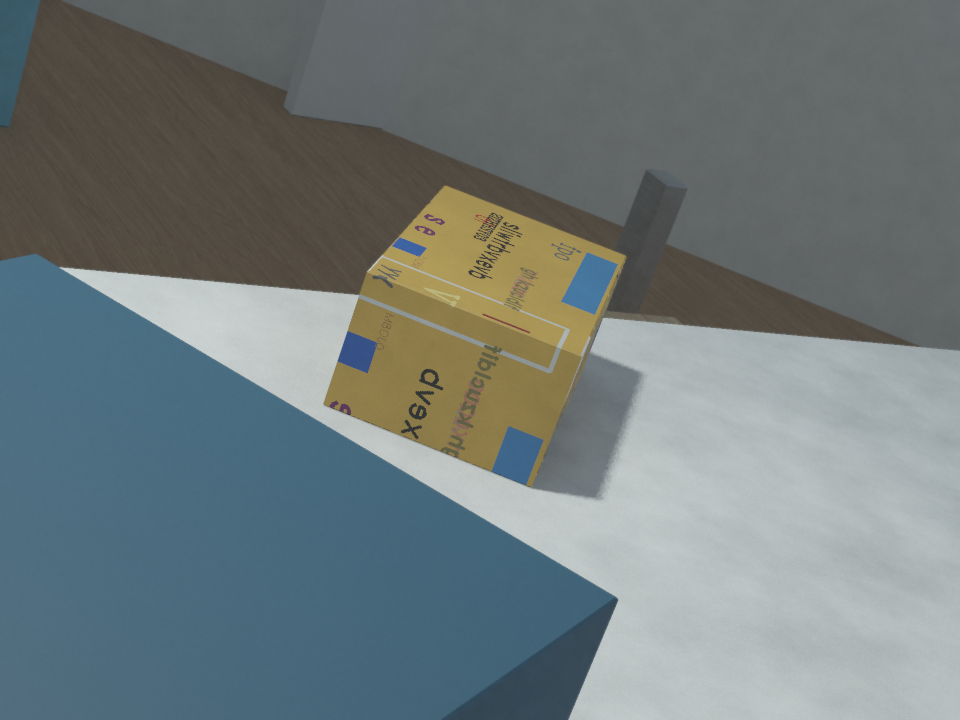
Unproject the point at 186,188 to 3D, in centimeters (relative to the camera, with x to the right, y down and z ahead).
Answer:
(-50.7, -29.6, 321.7)

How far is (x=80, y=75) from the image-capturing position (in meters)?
3.582

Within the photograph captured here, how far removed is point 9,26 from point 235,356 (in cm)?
246.0

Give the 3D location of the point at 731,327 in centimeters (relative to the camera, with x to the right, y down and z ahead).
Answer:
(47.3, -6.1, 350.3)

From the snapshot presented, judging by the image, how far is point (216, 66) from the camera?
3.934m

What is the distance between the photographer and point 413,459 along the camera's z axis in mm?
774

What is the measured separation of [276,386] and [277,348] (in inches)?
1.55

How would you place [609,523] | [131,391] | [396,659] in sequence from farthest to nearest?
[609,523] > [131,391] > [396,659]

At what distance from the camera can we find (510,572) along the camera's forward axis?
1.638ft

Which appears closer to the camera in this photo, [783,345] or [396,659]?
[396,659]

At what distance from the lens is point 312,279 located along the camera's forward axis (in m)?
3.030

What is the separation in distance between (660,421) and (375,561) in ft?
1.424

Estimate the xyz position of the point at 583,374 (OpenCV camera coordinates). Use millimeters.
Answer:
(51, 7, 921)

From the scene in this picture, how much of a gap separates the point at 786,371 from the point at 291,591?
2.002ft

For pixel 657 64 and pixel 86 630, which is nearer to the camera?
pixel 86 630

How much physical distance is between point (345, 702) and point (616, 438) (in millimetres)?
455

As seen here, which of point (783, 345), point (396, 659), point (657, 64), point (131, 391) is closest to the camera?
point (396, 659)

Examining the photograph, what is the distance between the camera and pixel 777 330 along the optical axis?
3.576m

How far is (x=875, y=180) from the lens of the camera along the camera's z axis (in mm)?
3703

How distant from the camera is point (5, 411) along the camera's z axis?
1.602ft

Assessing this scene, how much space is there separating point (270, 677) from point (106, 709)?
0.043 meters

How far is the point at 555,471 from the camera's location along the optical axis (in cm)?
80.9
